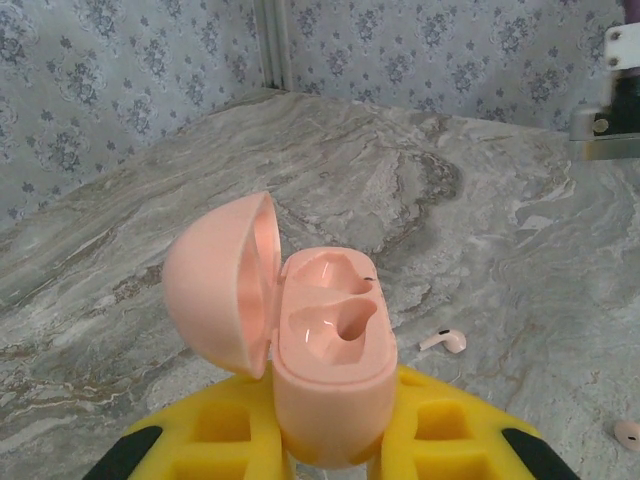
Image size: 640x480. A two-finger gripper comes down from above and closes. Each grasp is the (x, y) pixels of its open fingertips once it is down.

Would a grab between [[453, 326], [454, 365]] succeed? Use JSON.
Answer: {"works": true}

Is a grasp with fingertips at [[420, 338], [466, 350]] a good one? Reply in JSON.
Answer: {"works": false, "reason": "slips"}

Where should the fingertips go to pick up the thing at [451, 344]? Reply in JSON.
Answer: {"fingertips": [[441, 326], [446, 364]]}

